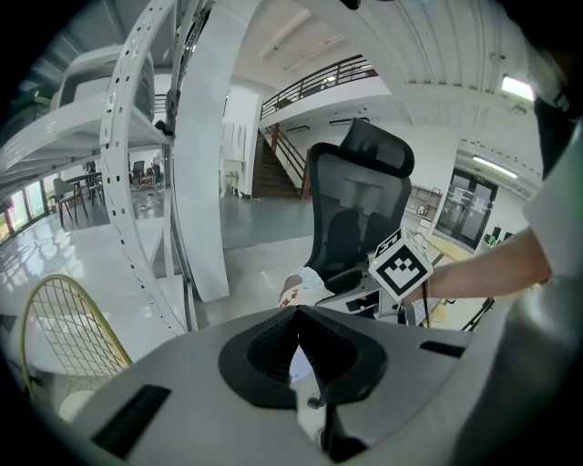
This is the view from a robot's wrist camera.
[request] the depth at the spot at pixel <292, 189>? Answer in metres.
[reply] 3.604m
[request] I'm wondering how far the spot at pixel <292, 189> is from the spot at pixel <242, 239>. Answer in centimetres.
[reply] 280.5cm
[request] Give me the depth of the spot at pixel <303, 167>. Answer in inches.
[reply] 135.9in
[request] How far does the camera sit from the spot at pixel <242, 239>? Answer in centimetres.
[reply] 115.3cm
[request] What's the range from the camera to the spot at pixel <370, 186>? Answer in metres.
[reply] 0.488m
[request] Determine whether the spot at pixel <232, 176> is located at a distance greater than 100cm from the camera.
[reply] yes
